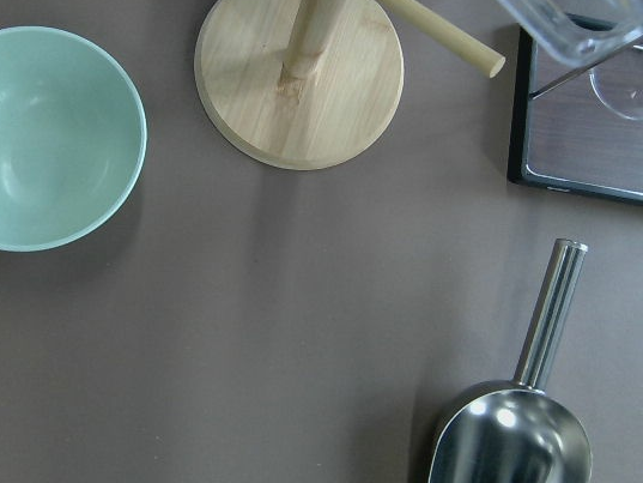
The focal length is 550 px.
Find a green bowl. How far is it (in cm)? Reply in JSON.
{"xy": [26, 138], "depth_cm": 36.3}
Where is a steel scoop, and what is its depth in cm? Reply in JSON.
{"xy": [513, 446], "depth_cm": 34.7}
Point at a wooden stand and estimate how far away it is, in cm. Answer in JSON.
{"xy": [298, 67], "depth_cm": 36.9}
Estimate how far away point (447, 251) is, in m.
0.390
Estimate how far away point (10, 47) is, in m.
0.333
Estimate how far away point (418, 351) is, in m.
0.377
